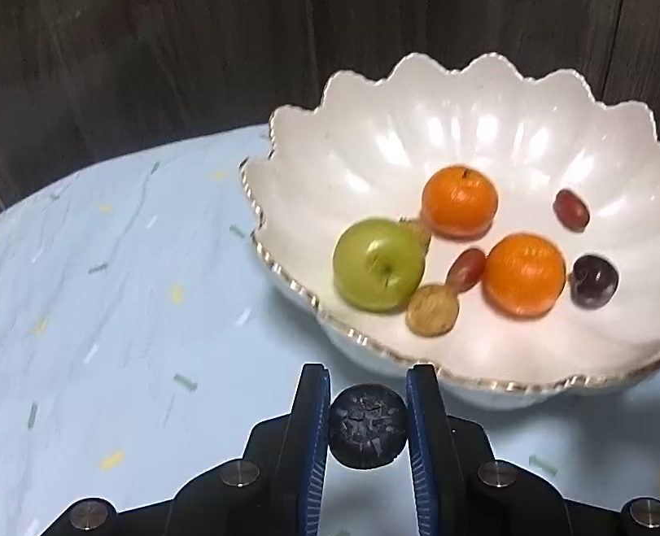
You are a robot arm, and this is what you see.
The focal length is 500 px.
Next, the distance between the surface at x=216, y=178 and the surface at x=428, y=128. Roughly is fine. Tell me briefly.
Around 17 centimeters.
the surface at x=428, y=128 further than 20 centimeters from cam
Return a boolean.
true
Is the distance from the camera to the surface at x=149, y=464 smaller than the distance from the camera to the surface at x=427, y=75? Return a boolean.
true
please estimate depth for the surface at x=619, y=464
Roughly is fine. Tell me briefly.
20 centimeters, roughly.
Not the pixel distance, the real one: how far is the surface at x=619, y=464 from the surface at x=38, y=274? Roughly is fine. Tell me briefly.
I get 38 centimeters.
What's the range from the camera to the surface at x=216, y=178? Roughly is fine. Tell me briefly.
Somewhere near 38 centimeters.
Judge whether the surface at x=38, y=274 lies more than 60 centimeters away from the camera. Return a boolean.
false
